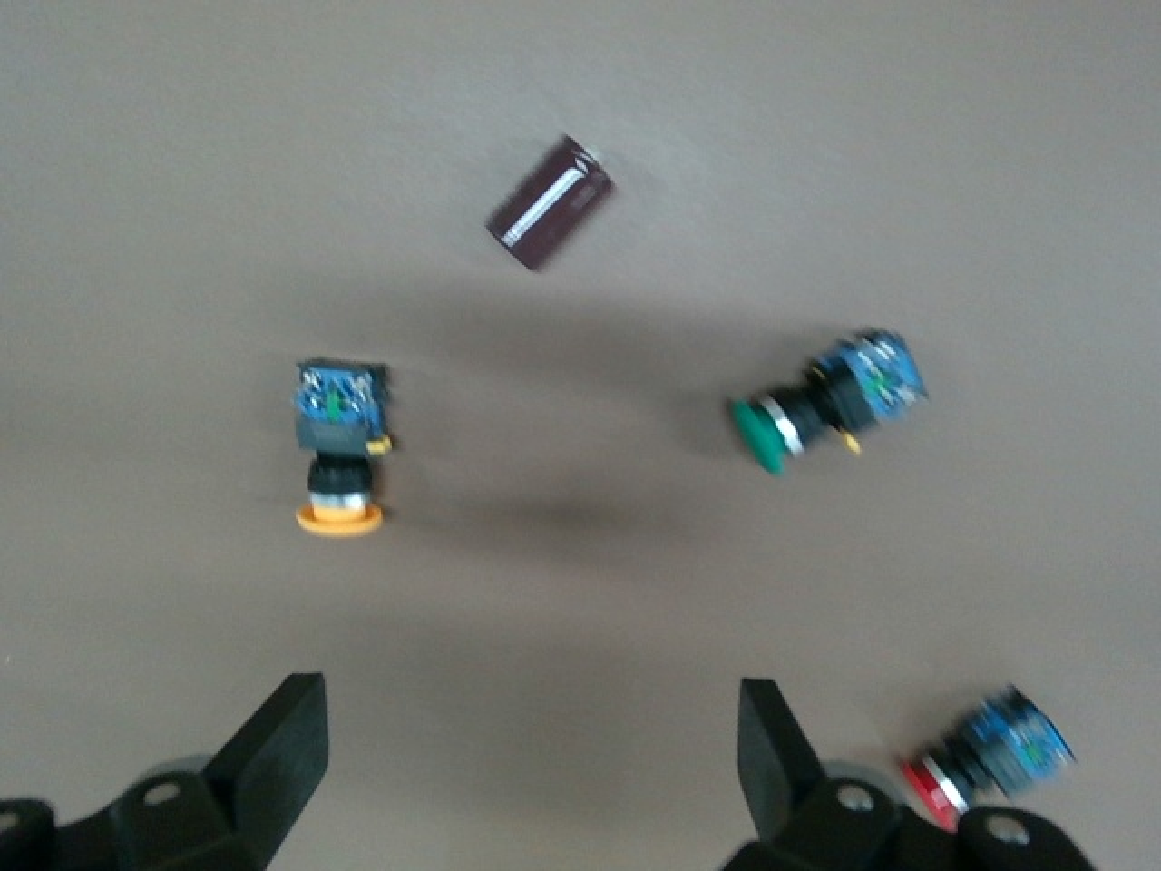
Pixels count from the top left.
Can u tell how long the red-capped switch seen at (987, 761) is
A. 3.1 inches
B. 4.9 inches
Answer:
A
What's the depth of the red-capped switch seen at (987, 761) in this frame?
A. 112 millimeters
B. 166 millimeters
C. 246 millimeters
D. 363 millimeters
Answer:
D
